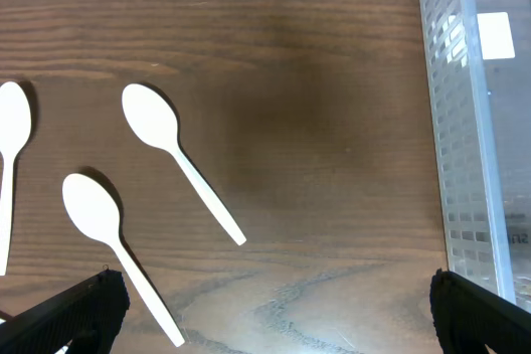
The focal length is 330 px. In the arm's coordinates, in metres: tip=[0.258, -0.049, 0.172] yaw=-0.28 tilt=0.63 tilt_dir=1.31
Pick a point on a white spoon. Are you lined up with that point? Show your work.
White spoon: at (149, 114)
Where the gripper would land if it went straight down: (275, 250)
Error right in the picture ≈ -0.114 m
Error up in the picture ≈ 0.119 m
Picture right, in the arm's axes = (cos(yaw), sin(yaw)) = (cos(-0.28), sin(-0.28)) = (0.961, -0.276)
Picture up, in the arm's axes = (-sin(yaw), cos(yaw)) = (0.276, 0.961)
Move = error right · picture right + error up · picture up = -0.114 · (0.961, -0.276) + 0.119 · (0.276, 0.961) = (-0.077, 0.146) m
Target = tip + move = (0.258, -0.049) + (-0.077, 0.146) = (0.181, 0.097) m
Distance to move = √((-0.077)² + 0.146²) = 0.165 m
Lined up (within 0.02 m)? 0.165 ≥ 0.02, so no
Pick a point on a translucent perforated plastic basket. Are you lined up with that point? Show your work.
Translucent perforated plastic basket: at (509, 40)
Where the gripper would land if it went straight down: (275, 250)
Error right in the picture ≈ 0.212 m
Error up in the picture ≈ 0.189 m
Picture right, in the arm's axes = (cos(yaw), sin(yaw)) = (cos(-0.28), sin(-0.28)) = (0.961, -0.276)
Picture up, in the arm's axes = (-sin(yaw), cos(yaw)) = (0.276, 0.961)
Move = error right · picture right + error up · picture up = 0.212 · (0.961, -0.276) + 0.189 · (0.276, 0.961) = (0.256, 0.123) m
Target = tip + move = (0.258, -0.049) + (0.256, 0.123) = (0.514, 0.074) m
Distance to move = √(0.256² + 0.123²) = 0.284 m
Lined up (within 0.02 m)? 0.284 ≥ 0.02, so no
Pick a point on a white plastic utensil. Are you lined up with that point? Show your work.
White plastic utensil: at (11, 123)
Where the gripper would land if it went straight down: (275, 250)
Error right in the picture ≈ -0.242 m
Error up in the picture ≈ 0.110 m
Picture right, in the arm's axes = (cos(yaw), sin(yaw)) = (cos(-0.28), sin(-0.28)) = (0.961, -0.276)
Picture up, in the arm's axes = (-sin(yaw), cos(yaw)) = (0.276, 0.961)
Move = error right · picture right + error up · picture up = -0.242 · (0.961, -0.276) + 0.110 · (0.276, 0.961) = (-0.202, 0.173) m
Target = tip + move = (0.258, -0.049) + (-0.202, 0.173) = (0.056, 0.124) m
Distance to move = √((-0.202)² + 0.173²) = 0.266 m
Lined up (within 0.02 m)? 0.266 ≥ 0.02, so no
